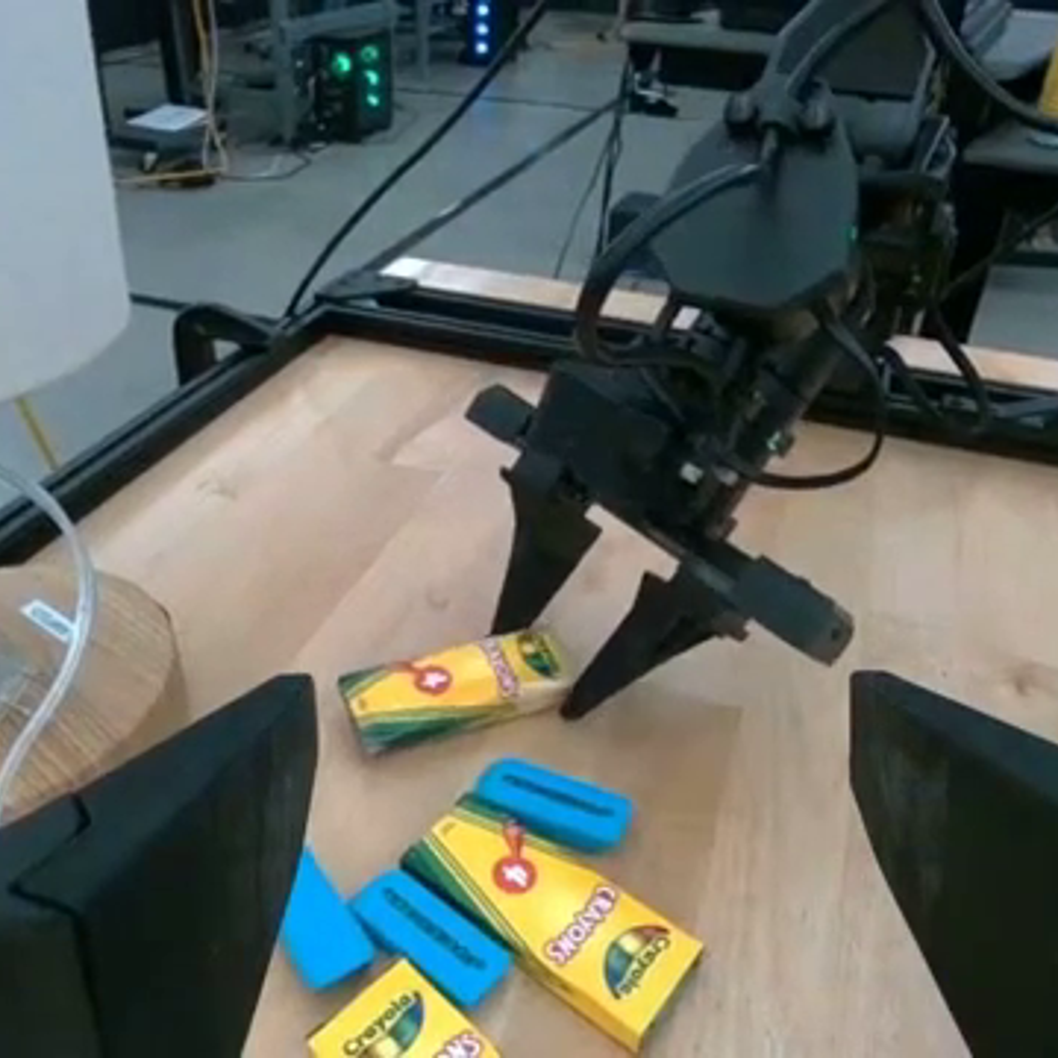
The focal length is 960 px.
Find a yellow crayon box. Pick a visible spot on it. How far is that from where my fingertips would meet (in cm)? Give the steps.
Where the fingertips would meet: at (574, 705), depth ~ 11.0 cm
Yellow crayon box: at (606, 953), depth ~ 29.5 cm
Forward = object depth - fingertip depth = 29.5 - 11.0 = 18.5 cm
Right of the fingertips ~ 2.7 cm
Down from the fingertips ~ 11.0 cm
Distance = sqrt(forward**2 + right**2 + down**2) = sqrt(18.5**2 + 2.7**2 + 11.0**2) = 21.7 cm
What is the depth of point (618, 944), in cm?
29.7
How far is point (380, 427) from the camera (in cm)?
59.8
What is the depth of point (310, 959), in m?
0.292
